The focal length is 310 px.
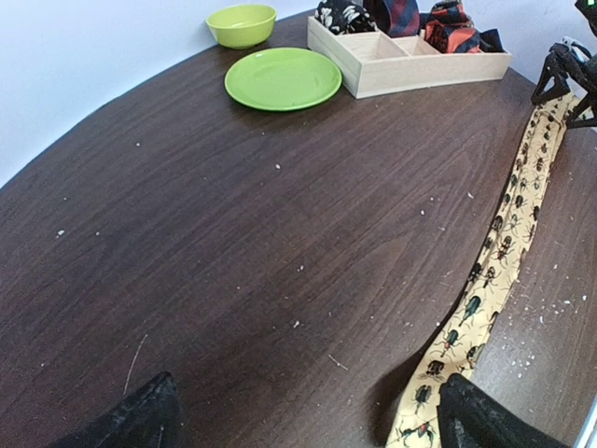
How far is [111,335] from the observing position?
0.225 meters

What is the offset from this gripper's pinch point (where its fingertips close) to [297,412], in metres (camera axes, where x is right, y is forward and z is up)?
(-0.008, 0.113, -0.078)

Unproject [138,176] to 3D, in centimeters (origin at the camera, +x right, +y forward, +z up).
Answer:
(-18.5, 30.8, 6.2)

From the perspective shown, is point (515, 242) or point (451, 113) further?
point (451, 113)

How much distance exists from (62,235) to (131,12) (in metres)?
0.327

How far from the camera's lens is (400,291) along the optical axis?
0.253 m

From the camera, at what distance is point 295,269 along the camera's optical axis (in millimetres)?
262

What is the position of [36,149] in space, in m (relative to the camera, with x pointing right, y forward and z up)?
(-0.408, 0.342, 0.126)

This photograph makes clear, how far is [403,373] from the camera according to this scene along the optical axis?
22.0cm

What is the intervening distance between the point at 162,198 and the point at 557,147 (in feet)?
1.739

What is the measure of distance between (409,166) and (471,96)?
0.682 feet

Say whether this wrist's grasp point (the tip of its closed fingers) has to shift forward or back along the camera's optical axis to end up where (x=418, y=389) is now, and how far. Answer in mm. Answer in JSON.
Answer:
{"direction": "forward", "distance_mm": 93}

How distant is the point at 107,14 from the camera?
11.97 inches

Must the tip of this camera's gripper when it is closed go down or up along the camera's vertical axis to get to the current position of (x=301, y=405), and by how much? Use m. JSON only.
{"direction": "down", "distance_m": 0.074}

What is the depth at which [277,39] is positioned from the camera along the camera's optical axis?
455 millimetres

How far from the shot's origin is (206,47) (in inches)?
17.80

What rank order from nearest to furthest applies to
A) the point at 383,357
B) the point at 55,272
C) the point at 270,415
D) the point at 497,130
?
the point at 270,415 < the point at 383,357 < the point at 55,272 < the point at 497,130

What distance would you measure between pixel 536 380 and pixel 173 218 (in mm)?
373

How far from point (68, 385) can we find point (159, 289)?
5.04 inches

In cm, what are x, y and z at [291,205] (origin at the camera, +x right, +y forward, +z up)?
(-1.4, 29.2, 2.6)

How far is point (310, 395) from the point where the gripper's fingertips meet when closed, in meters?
0.137

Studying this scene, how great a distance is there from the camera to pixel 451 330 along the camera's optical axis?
0.751 ft

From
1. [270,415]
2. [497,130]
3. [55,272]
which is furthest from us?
[497,130]

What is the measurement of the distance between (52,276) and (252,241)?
0.712 ft

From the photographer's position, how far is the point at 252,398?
0.688 ft

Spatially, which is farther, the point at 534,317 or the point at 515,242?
the point at 515,242

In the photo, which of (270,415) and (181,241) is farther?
(181,241)
